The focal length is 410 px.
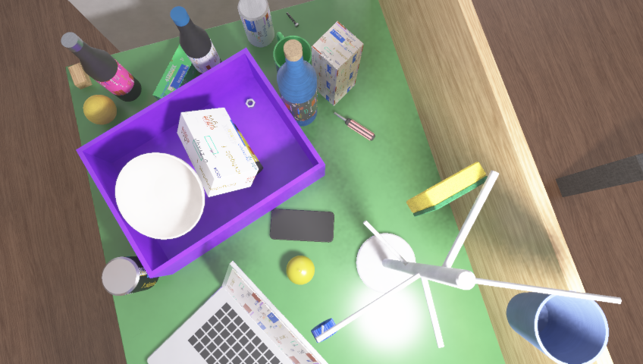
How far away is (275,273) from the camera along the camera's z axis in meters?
0.891

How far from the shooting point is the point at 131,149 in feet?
3.021

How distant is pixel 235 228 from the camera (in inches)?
33.32

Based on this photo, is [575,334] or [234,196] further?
[234,196]

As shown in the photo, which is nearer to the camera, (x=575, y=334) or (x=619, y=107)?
(x=575, y=334)

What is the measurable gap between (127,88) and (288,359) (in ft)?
2.248

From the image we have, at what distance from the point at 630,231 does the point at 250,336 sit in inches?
57.63

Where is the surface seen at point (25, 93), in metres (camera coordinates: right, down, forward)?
(-1.160, -0.346, 1.589)

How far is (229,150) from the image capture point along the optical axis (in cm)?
78.1

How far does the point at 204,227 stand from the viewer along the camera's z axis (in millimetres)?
903

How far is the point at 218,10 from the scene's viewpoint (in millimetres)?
1343

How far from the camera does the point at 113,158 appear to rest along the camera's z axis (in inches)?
35.89

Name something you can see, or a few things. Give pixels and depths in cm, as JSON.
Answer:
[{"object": "bottle", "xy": [195, 42], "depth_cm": 80.5}, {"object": "box", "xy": [336, 62], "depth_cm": 76.2}, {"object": "ball", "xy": [99, 109], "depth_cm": 88.5}, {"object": "can", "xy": [126, 276], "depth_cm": 78.1}]

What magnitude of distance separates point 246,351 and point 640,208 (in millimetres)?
1538

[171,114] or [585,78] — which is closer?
[171,114]

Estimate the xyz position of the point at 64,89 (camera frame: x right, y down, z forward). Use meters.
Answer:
(-1.008, -0.365, 1.593)

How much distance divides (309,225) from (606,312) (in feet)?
4.117

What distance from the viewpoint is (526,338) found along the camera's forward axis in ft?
1.593
